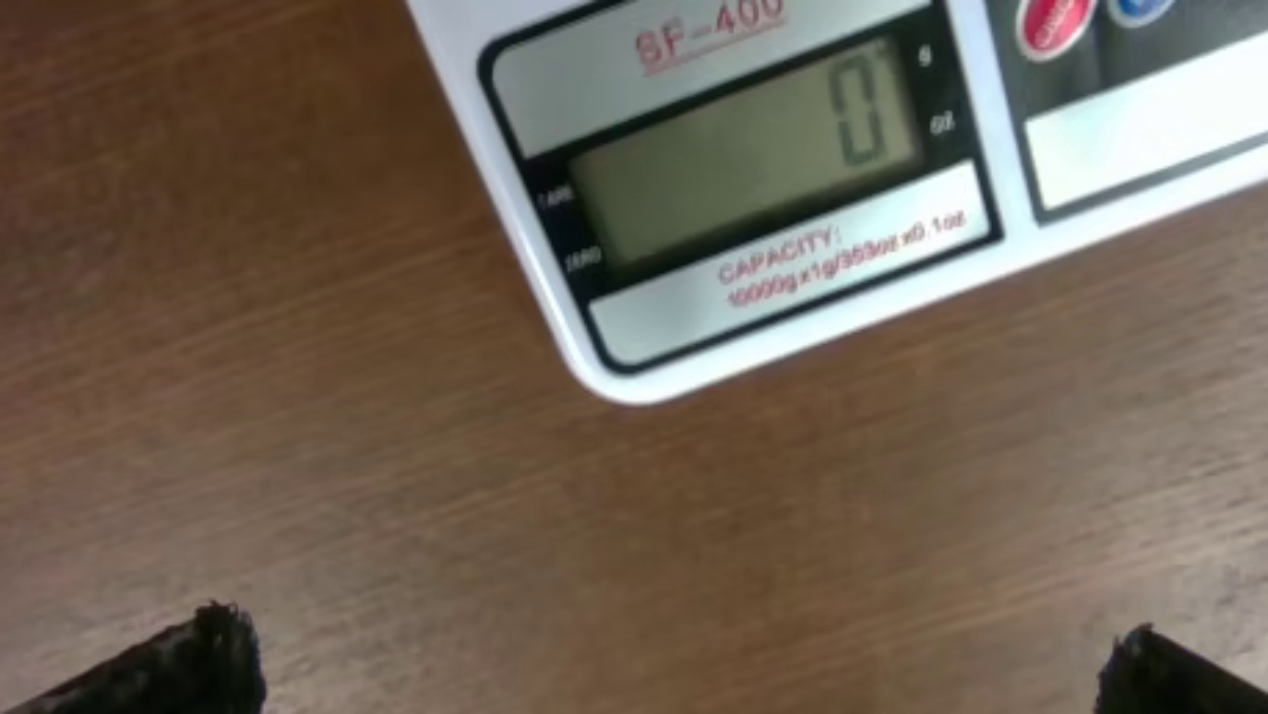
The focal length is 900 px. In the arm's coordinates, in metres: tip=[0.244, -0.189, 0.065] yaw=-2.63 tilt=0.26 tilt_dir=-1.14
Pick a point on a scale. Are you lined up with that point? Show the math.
Scale: pixel (845, 78)
Spot straight below the gripper: (683, 457)
Gap right in the picture ≈ 0.024 m
Gap up in the picture ≈ 0.066 m
Picture right, in the arm's axes = (cos(yaw), sin(yaw)) = (cos(-2.63), sin(-2.63)) = (-0.872, -0.490)
Picture up, in the arm's axes = (-sin(yaw), cos(yaw)) = (0.490, -0.872)
Move = gap right * picture right + gap up * picture up = 0.024 * (-0.872, -0.490) + 0.066 * (0.490, -0.872) = (0.011, -0.069) m
Goal = tip + move = (0.244, -0.189) + (0.011, -0.069) = (0.255, -0.258) m
Length of the move = sqrt(0.011^2 + (-0.069)^2) = 0.070 m
Lined up (within 0.02 m)? 0.070 >= 0.02, so no
